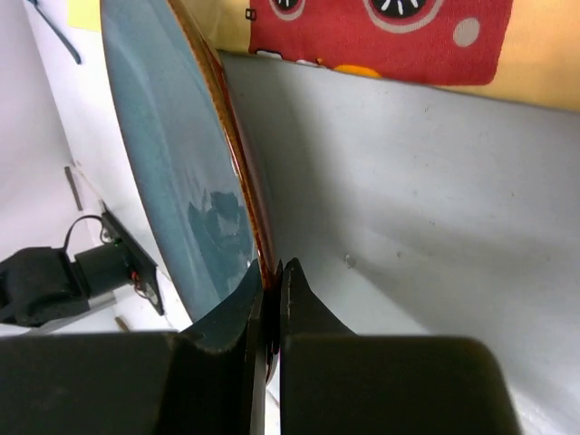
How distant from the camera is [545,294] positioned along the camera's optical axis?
92 millimetres

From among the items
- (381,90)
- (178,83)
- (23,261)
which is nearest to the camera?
(381,90)

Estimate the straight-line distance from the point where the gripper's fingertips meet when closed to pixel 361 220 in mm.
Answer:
40

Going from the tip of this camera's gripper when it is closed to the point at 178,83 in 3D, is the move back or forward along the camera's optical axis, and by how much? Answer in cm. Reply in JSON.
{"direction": "forward", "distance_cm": 2.6}

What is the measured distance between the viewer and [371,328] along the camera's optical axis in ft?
0.494

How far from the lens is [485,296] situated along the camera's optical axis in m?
0.106

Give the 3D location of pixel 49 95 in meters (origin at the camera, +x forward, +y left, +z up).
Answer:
(0.601, 0.412, 0.212)

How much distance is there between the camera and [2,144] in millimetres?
589

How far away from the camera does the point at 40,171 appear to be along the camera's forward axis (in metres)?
0.641

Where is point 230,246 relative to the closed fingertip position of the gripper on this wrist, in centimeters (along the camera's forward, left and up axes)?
(4.0, 2.7, 0.6)

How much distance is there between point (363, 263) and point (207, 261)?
0.120 meters

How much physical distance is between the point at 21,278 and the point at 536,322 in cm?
47.5

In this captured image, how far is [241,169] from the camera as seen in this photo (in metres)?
0.109

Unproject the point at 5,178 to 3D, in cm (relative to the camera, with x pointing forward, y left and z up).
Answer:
(61.1, 49.4, 7.3)

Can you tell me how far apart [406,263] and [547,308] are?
0.042 meters

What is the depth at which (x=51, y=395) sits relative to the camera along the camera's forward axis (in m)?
0.030

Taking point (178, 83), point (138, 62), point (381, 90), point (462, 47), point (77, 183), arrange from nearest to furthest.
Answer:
1. point (462, 47)
2. point (381, 90)
3. point (178, 83)
4. point (138, 62)
5. point (77, 183)

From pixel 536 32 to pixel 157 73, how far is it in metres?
0.171

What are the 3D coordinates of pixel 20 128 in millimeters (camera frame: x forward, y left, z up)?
(596, 457, 155)

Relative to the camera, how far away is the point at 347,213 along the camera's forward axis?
0.452 feet

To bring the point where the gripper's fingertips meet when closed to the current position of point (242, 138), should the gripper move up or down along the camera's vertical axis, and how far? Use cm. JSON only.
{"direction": "up", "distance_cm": 4.5}

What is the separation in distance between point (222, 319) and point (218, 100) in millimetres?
67

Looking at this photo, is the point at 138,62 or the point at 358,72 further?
the point at 138,62

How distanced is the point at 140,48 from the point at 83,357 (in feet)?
0.644

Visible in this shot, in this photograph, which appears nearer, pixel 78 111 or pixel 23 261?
pixel 23 261

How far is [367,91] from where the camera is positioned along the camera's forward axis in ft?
0.367

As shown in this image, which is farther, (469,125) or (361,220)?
(361,220)
